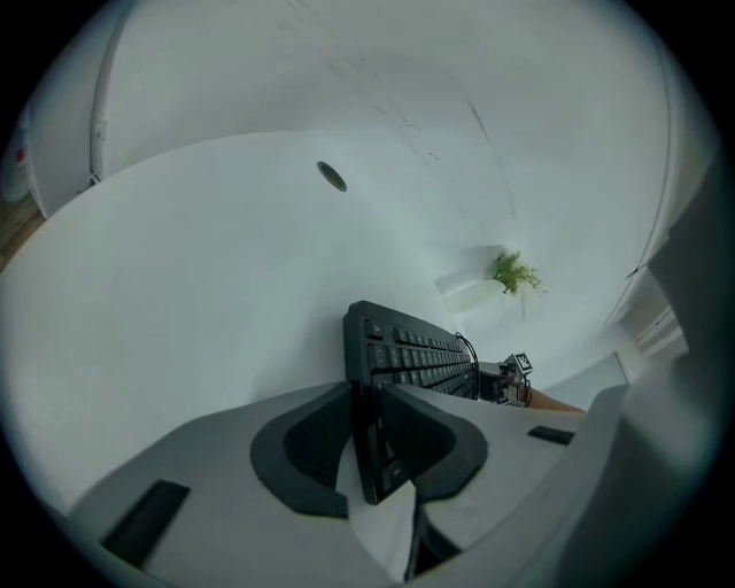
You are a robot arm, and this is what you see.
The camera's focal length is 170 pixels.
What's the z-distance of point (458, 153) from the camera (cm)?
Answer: about 29.4 cm
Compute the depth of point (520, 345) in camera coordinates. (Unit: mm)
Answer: about 1033 mm
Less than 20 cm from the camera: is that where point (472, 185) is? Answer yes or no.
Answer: no
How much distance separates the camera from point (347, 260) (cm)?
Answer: about 20.2 cm
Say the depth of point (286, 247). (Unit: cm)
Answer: about 13.8 cm
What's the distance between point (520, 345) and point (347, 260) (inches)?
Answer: about 58.9 in
